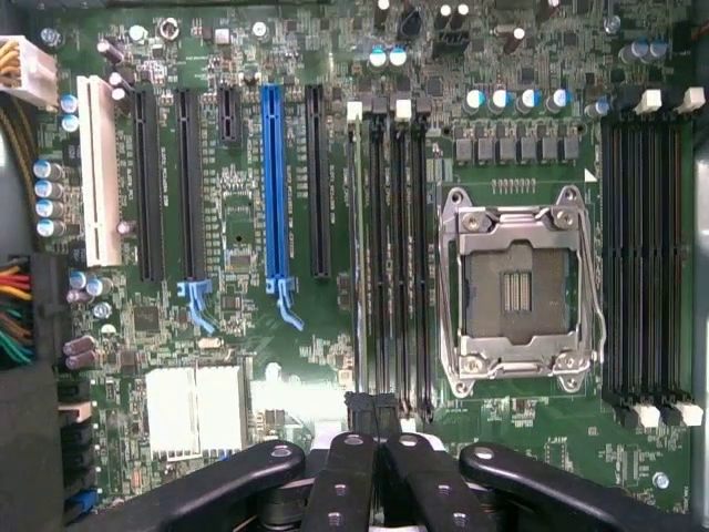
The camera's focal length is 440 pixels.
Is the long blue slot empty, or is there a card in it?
The long blue slot is empty.
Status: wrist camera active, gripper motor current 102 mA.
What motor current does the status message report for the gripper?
The reported gripper motor current is 102 mA.
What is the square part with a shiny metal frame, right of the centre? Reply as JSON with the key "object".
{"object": "processor socket"}
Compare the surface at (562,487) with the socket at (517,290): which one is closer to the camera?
Should be the surface at (562,487).
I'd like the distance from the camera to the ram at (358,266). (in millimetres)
Estimated at 213 mm.
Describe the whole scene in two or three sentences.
A green computer motherboard is seen from above, with expansion slots on the left, a metal-framed processor socket right of centre and banks of long black memory slots on either side of it. Bundles of coloured wires run along the left edge. A black gripper reaches in from the bottom of the view.
